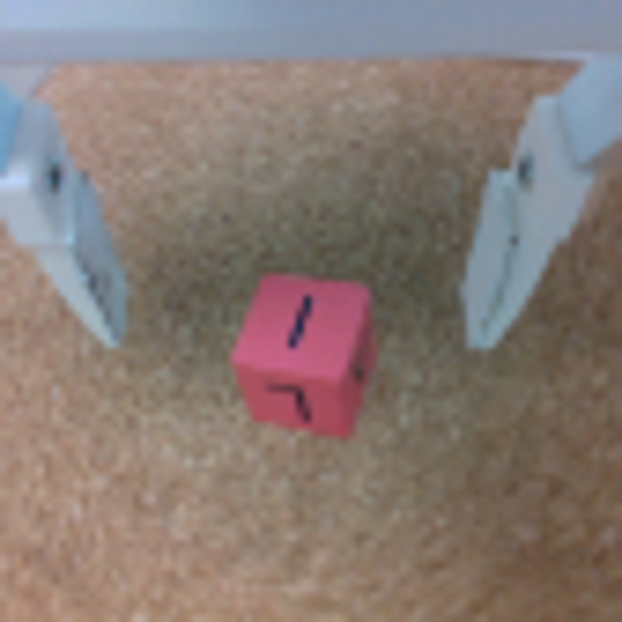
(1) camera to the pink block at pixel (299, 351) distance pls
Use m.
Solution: Approx. 0.226 meters
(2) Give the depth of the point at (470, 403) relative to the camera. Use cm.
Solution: Approx. 25.0 centimeters
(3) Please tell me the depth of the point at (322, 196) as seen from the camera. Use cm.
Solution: Approx. 31.5 centimeters
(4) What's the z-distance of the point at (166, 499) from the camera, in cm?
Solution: Approx. 24.2 centimeters
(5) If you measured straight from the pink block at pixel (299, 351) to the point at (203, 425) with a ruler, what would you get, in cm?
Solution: Approx. 5.2 centimeters
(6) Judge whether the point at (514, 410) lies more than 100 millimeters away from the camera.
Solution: Yes
